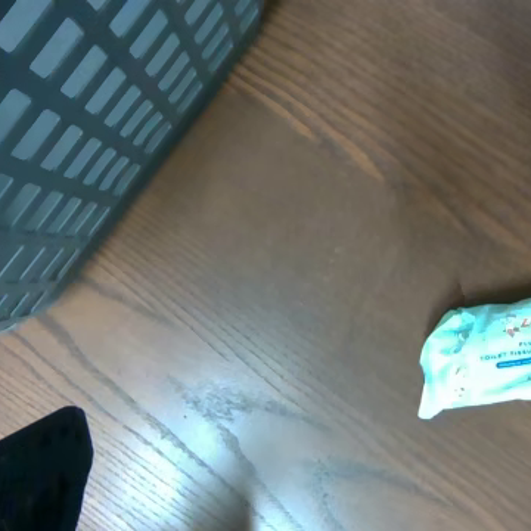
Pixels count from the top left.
- Approach-axis distance from fingertips to the pale teal plastic packet located at 506,351, please. In millimetres, please. Just the number.
= 206
- For alignment with the pale teal plastic packet located at 506,351, what lateral step should the arm take (millimetres)?
= right: 136
